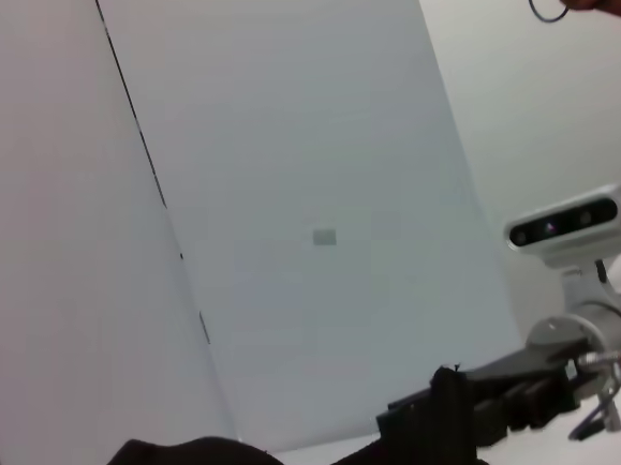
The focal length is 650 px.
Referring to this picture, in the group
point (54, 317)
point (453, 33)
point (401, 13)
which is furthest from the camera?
point (453, 33)

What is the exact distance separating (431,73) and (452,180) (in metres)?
0.148

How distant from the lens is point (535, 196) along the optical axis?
1317 mm

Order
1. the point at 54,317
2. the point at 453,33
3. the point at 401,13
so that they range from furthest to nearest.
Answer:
1. the point at 453,33
2. the point at 401,13
3. the point at 54,317

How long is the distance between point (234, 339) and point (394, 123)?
386 mm

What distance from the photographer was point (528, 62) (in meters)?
1.277

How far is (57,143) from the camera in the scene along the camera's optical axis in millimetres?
723

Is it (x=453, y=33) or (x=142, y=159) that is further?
(x=453, y=33)

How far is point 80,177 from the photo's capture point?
0.750 metres

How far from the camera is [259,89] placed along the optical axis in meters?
0.908

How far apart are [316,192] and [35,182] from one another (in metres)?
0.386

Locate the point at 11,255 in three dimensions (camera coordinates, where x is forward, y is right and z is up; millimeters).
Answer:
(600, -275, -21)

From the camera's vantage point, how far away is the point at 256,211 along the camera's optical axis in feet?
3.053

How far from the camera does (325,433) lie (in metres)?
0.967

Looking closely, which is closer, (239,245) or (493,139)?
(239,245)

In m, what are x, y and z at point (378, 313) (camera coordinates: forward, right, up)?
(0.938, 0.097, -0.116)

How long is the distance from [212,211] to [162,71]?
0.686 ft

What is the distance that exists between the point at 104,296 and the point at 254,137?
316 millimetres

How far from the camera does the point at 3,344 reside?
559 millimetres

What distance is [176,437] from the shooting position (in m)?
0.808

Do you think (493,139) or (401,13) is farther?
(493,139)

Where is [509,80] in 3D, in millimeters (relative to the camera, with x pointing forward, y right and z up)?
(1285, 387, 296)

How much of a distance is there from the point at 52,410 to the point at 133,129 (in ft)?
1.443
